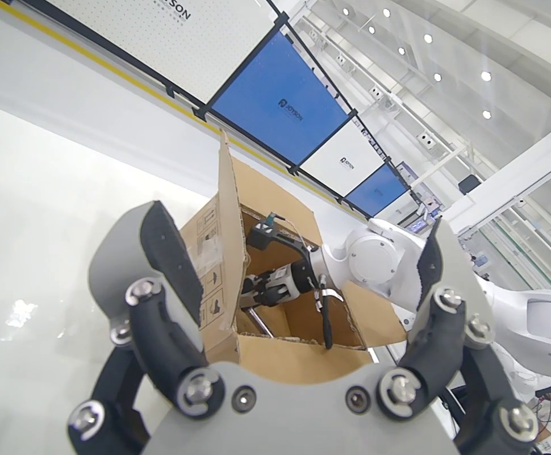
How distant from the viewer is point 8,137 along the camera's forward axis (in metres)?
0.412

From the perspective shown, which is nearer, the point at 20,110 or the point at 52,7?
the point at 20,110

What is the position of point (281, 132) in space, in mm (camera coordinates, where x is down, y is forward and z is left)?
(-1074, 3010, -68)

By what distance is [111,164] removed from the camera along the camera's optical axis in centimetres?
53.8

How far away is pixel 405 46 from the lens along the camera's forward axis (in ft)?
25.779

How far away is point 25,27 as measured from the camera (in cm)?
147.9

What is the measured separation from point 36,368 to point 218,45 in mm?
2410

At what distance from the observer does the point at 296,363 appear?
1.110 ft

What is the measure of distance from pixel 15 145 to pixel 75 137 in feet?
3.771

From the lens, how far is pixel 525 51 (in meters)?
5.769

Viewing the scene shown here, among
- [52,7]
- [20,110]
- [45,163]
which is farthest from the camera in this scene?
[52,7]

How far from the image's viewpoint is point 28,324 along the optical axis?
0.310 meters

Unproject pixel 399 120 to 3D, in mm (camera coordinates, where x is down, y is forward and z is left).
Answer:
(-3298, 7801, -3804)

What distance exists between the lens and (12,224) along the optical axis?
1.163ft

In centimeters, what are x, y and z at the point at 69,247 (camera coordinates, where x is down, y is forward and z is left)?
(2.7, 39.2, 28.6)

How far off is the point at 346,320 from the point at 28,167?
1.922 ft

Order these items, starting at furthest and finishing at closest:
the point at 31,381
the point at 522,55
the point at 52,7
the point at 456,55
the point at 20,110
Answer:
1. the point at 456,55
2. the point at 522,55
3. the point at 52,7
4. the point at 20,110
5. the point at 31,381

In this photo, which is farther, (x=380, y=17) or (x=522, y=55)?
(x=380, y=17)

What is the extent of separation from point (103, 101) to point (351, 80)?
7836mm

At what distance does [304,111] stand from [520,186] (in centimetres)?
646.4

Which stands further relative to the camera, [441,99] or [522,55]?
[441,99]

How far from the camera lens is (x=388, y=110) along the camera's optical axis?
777.4 centimetres

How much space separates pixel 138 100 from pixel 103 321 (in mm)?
2029
